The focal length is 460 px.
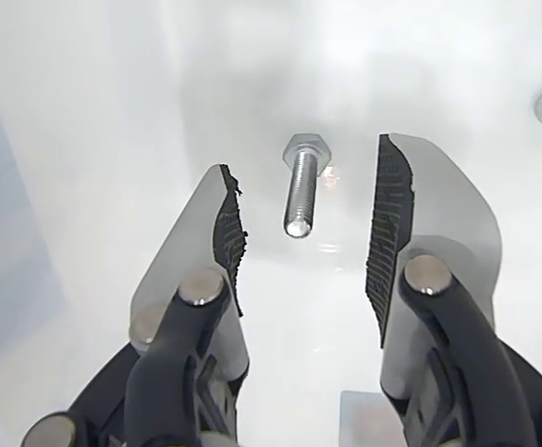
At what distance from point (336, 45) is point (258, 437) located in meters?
0.237

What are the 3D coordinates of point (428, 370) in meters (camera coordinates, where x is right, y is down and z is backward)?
(0.026, 0.025, -0.077)

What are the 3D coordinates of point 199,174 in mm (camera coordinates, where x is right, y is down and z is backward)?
(-26, -17, -162)

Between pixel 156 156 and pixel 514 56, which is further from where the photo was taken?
pixel 156 156

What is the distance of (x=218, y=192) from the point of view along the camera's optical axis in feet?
0.377

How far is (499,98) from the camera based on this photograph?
0.126 m

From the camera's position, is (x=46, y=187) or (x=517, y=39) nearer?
(x=517, y=39)

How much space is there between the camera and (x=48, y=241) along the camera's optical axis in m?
0.193

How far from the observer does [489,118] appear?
0.428 ft

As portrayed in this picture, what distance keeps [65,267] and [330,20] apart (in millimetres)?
148

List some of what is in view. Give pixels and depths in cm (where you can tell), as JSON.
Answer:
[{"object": "white plastic tray", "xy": [45, 4], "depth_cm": 13.1}, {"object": "small silver hex bolt", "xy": [300, 195]}]

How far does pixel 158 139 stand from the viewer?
15.5 cm

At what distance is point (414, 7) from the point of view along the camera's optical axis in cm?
11.3

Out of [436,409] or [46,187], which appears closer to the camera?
[436,409]

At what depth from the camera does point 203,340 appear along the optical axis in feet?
0.268

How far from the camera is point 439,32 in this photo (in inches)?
4.59

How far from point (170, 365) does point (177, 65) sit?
0.301ft

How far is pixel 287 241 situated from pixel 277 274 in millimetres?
19
